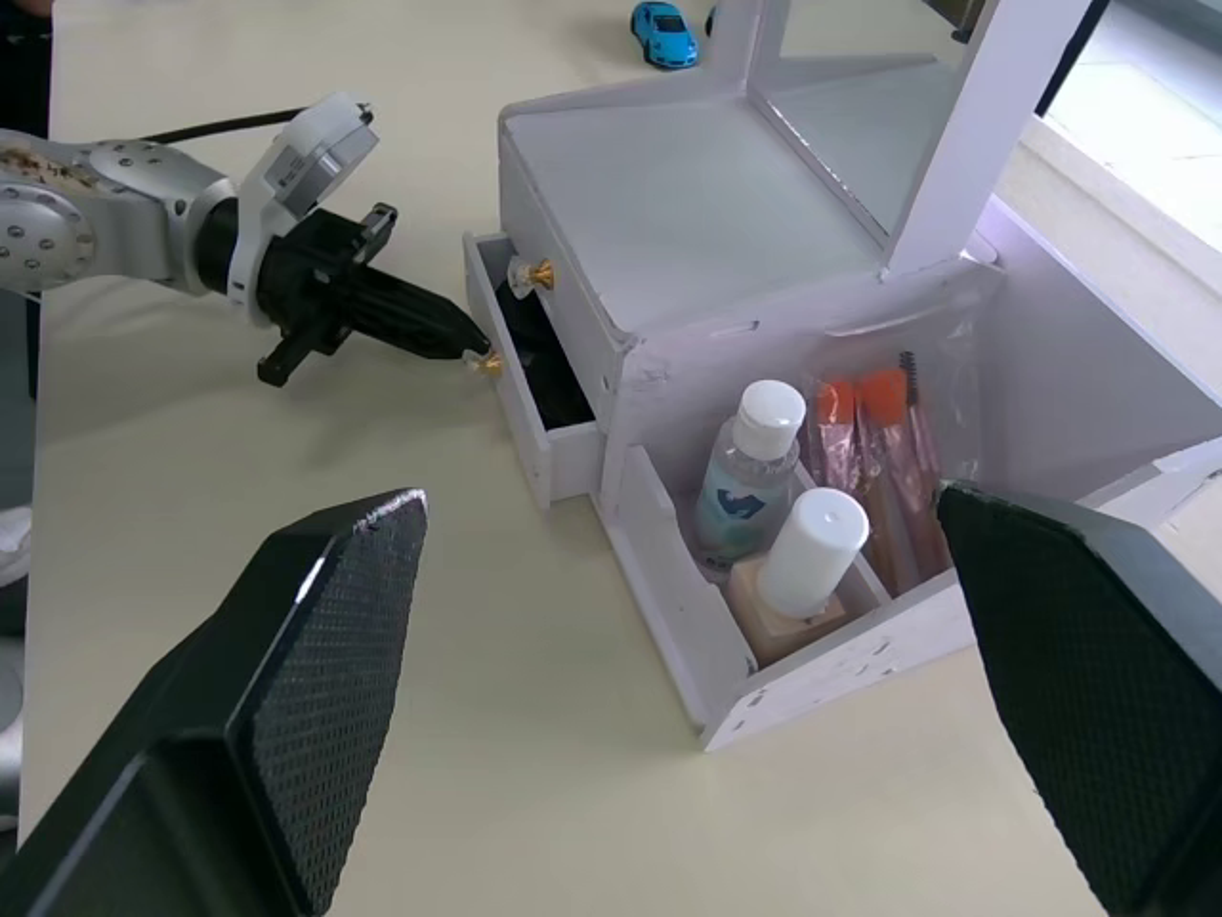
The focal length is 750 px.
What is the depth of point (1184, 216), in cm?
57.7
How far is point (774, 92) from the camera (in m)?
0.375
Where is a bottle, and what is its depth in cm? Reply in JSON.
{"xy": [745, 497], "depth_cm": 30.5}
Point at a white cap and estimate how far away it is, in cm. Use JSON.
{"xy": [770, 411], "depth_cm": 28.4}
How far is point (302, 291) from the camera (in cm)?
35.7
